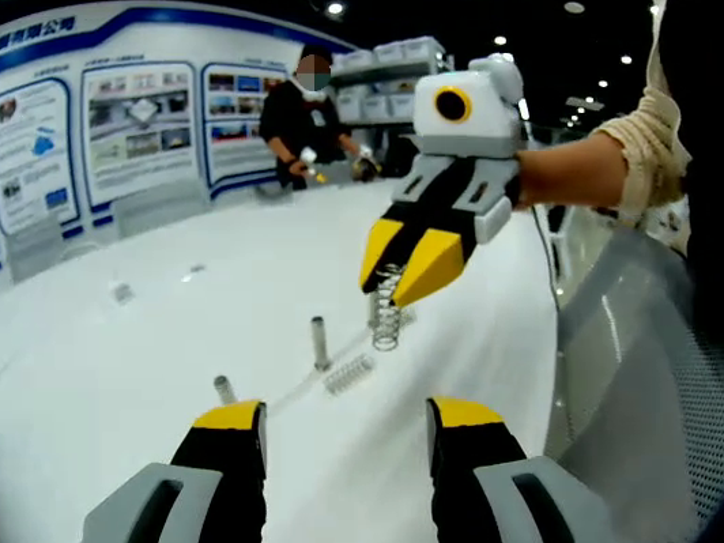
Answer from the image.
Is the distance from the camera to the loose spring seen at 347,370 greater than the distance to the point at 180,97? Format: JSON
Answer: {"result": false}
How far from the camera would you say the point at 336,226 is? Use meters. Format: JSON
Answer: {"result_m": 0.762}
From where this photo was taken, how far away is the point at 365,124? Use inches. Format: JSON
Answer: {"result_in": 105.6}
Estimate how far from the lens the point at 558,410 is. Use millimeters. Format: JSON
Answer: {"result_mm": 228}
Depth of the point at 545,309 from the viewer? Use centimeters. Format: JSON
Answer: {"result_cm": 35.5}
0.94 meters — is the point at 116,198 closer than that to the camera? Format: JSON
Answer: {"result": false}
